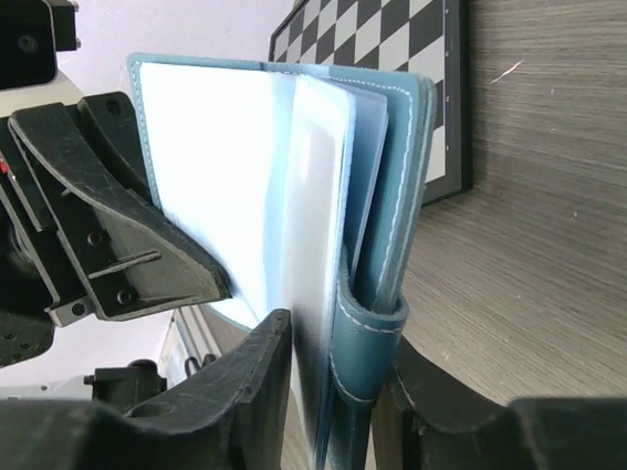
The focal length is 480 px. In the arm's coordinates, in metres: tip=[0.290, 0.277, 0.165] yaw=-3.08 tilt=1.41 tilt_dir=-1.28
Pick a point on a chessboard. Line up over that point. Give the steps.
Chessboard: pixel (401, 35)
Where the gripper would land: (587, 374)
Error right in the picture ≈ -0.074 m
Error up in the picture ≈ 0.272 m
Picture right, in the arm's axes = (cos(yaw), sin(yaw)) = (cos(-3.08), sin(-3.08)) = (-0.998, -0.062)
Picture up, in the arm's axes = (-sin(yaw), cos(yaw)) = (0.062, -0.998)
Move = error right · picture right + error up · picture up = -0.074 · (-0.998, -0.062) + 0.272 · (0.062, -0.998) = (0.091, -0.267) m
Target = tip + move = (0.290, 0.277) + (0.091, -0.267) = (0.381, 0.010) m
Length of the move = √(0.091² + (-0.267)²) = 0.282 m
Lined up before moving (within 0.02 m)? 0.282 ≥ 0.02, so no
